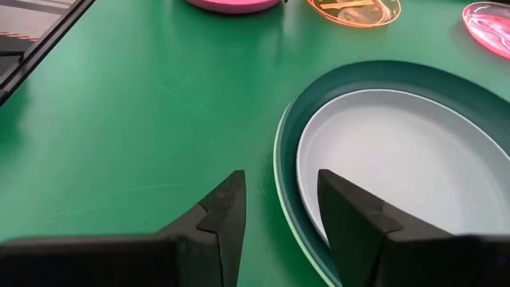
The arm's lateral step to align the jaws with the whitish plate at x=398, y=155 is 0.123m to the right.
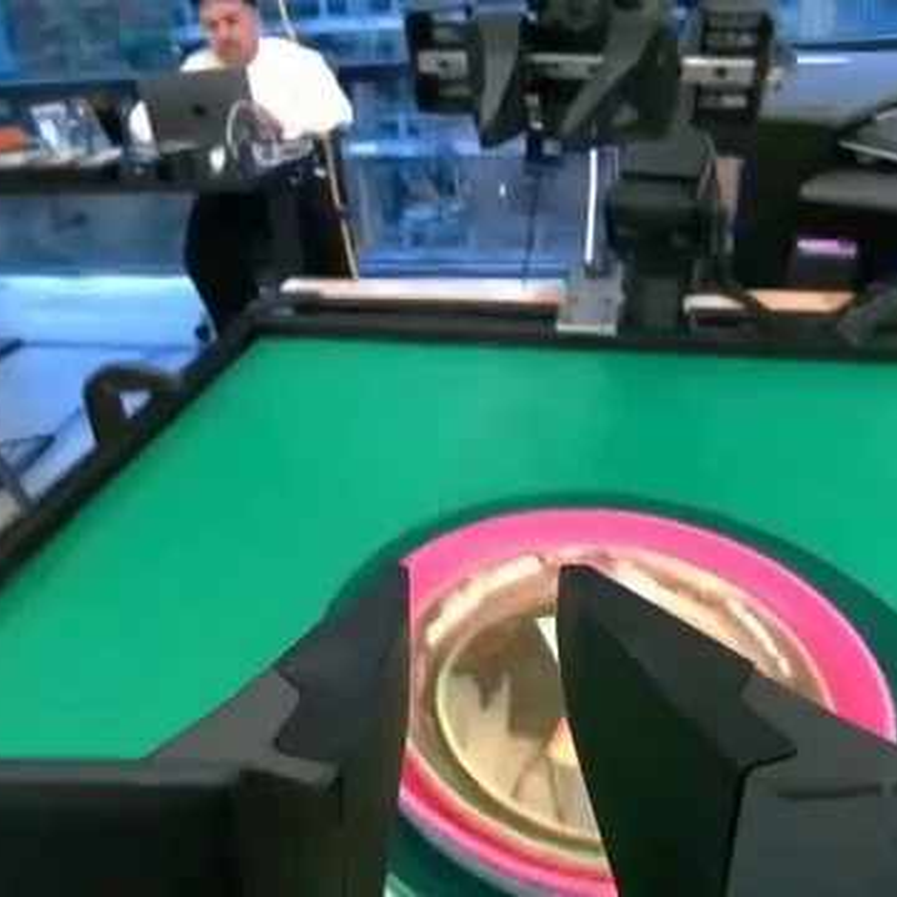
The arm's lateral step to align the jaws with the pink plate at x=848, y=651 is 0.157m to the right.
